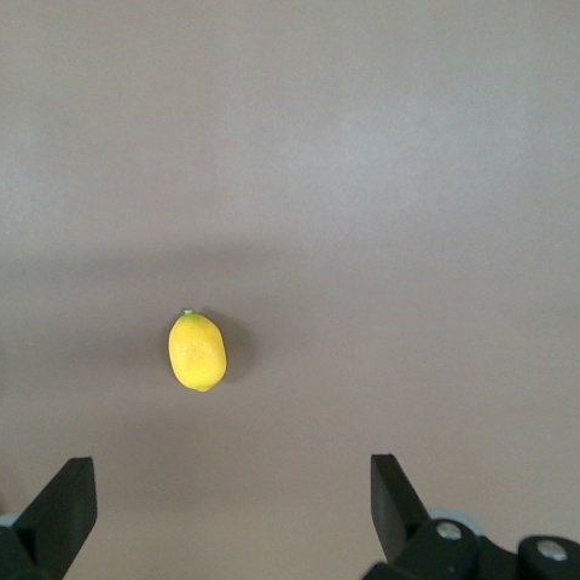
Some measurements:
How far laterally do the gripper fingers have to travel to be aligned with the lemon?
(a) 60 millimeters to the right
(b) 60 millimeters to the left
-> b
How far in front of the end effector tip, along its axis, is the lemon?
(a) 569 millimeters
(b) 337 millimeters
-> b
